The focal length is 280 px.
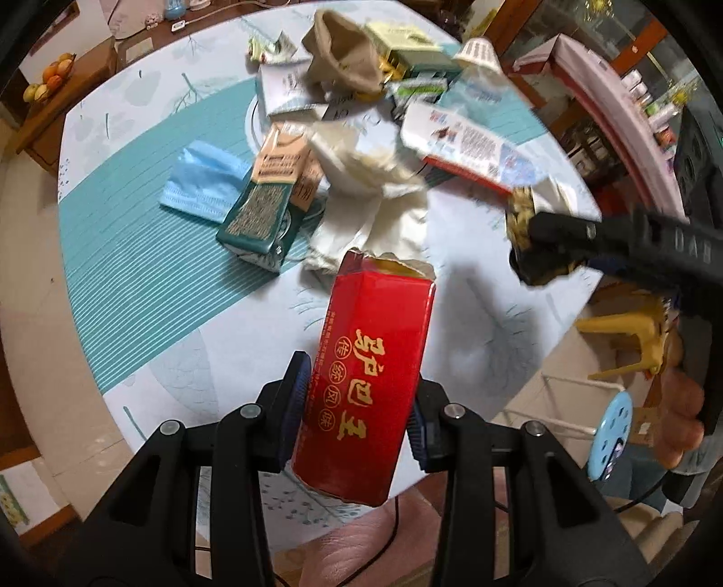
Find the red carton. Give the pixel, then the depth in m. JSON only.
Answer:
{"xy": [371, 384], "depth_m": 0.080}

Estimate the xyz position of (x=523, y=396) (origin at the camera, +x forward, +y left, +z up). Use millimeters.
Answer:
(937, -677, -436)

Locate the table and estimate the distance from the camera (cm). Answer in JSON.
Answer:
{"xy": [149, 253], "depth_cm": 17.5}

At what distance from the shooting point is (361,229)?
175 millimetres

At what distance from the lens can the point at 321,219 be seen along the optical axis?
20.2 centimetres

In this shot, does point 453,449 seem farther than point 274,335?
No

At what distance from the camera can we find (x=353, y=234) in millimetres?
178

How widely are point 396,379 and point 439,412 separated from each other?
18 mm

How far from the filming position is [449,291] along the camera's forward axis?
0.699ft

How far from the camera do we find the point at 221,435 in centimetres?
6.3

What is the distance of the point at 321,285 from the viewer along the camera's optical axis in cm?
19.6

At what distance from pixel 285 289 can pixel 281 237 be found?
0.041 meters

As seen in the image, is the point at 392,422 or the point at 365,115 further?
the point at 365,115

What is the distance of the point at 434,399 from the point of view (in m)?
0.085

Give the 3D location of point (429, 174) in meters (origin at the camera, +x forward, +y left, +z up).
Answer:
(0.226, -0.064, 0.101)

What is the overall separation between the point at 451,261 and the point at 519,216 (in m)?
0.090

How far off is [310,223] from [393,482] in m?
0.214

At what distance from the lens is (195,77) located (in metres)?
0.201

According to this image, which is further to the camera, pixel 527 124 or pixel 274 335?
pixel 527 124
